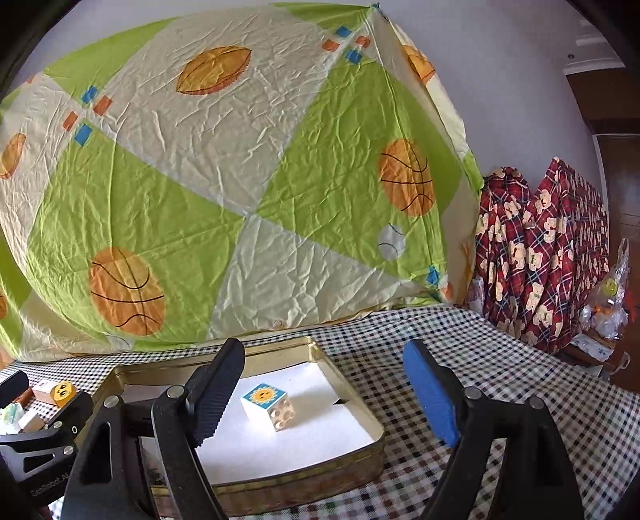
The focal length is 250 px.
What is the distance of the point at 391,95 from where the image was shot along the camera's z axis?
41.0 cm

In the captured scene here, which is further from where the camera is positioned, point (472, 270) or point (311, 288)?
point (472, 270)

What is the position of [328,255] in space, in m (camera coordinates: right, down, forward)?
(0.009, -0.033, 0.419)

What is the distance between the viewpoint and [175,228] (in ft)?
1.085

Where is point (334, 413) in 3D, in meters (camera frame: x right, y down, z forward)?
(0.012, 0.139, 0.221)

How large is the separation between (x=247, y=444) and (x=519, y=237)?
70.2cm

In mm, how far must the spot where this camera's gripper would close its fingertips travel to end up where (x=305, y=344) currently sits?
193

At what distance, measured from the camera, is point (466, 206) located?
1.773 ft

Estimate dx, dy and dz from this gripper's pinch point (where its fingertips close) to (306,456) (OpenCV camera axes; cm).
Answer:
(-1.6, 12.0, 4.1)

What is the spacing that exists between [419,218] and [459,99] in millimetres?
422

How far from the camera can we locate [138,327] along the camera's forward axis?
0.330m

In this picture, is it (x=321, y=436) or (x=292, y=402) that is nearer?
(x=321, y=436)

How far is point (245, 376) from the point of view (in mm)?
296

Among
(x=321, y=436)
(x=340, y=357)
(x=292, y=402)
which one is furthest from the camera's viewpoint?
(x=340, y=357)

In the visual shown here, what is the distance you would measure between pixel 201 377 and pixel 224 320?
330mm

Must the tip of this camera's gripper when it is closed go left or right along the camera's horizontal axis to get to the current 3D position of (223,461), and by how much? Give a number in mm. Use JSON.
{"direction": "left", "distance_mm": 91}

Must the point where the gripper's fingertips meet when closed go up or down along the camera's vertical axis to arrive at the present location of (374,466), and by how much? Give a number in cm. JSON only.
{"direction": "down", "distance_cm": 10.5}

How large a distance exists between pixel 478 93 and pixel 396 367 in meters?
0.802

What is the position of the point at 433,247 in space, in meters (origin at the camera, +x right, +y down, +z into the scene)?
(0.229, -0.059, 0.472)

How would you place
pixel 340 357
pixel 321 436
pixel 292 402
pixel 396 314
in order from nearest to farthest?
pixel 321 436
pixel 292 402
pixel 340 357
pixel 396 314

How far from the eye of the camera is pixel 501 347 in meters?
0.290

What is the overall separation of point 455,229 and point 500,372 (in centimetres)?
39.5

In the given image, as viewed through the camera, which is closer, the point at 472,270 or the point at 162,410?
the point at 162,410

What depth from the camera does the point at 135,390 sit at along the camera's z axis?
0.779ft

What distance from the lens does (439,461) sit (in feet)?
0.481

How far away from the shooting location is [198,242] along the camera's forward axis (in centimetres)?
34.7

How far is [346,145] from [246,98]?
0.200m
